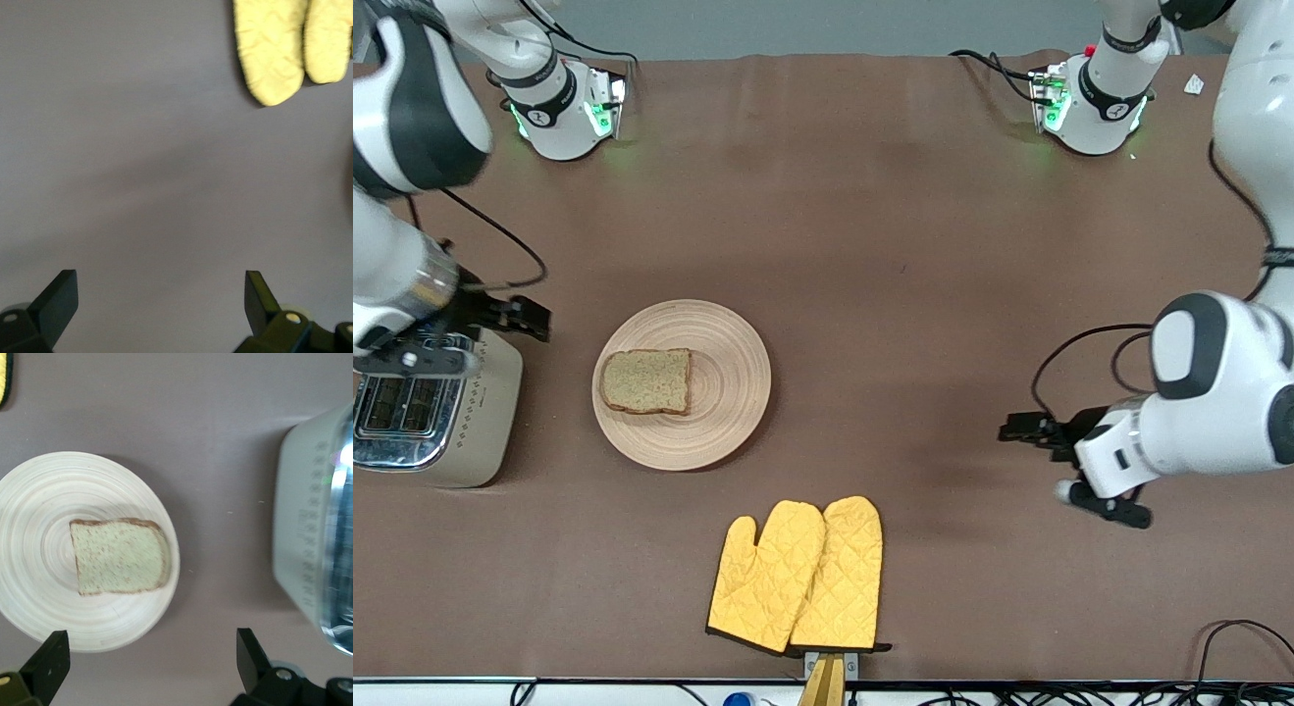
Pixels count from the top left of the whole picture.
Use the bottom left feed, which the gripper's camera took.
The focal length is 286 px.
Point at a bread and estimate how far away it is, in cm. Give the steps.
Position in the image: (122, 557)
Edges: (119, 518), (121, 593)
Apparent size = √((121 − 119)² + (593 − 518)²) = 75 px
Actual size ≈ 11.1 cm
Distance from the camera = focal length × actual size / apparent size = 286 × 11.1 / 75 = 42.3 cm
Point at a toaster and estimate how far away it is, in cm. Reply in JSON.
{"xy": [347, 551], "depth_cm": 25.1}
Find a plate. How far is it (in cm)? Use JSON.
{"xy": [23, 566], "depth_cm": 44.8}
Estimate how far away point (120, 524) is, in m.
0.41
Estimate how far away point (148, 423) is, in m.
0.41
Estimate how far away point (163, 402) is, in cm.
40.6
